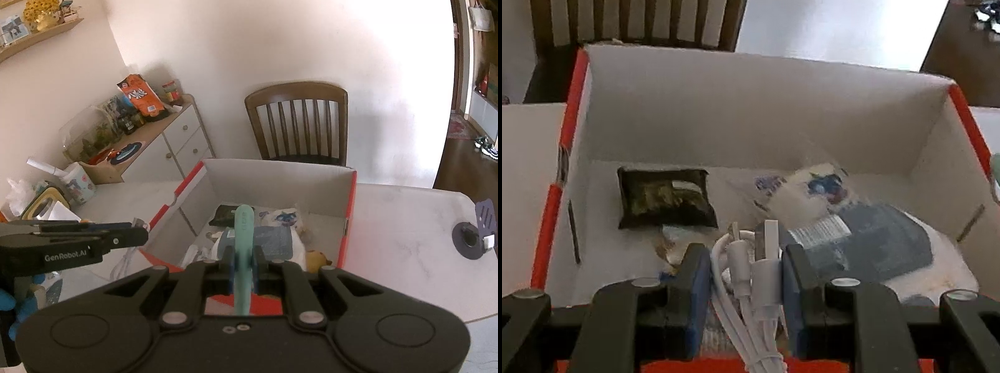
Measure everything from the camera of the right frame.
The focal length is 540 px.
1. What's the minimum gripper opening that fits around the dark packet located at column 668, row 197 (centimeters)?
4 centimeters.
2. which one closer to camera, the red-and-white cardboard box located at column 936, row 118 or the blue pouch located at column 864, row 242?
The blue pouch.
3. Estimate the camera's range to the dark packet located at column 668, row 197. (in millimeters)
364 millimeters.
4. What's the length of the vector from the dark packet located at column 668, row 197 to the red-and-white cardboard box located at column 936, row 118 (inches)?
9 inches.
